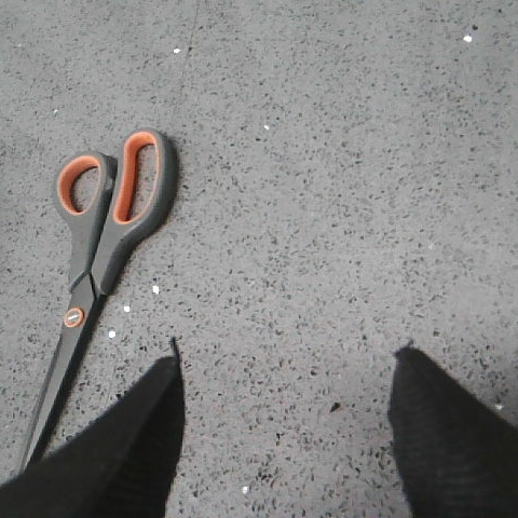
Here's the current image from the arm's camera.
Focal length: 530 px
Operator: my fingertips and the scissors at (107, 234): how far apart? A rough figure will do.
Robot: 0.21m
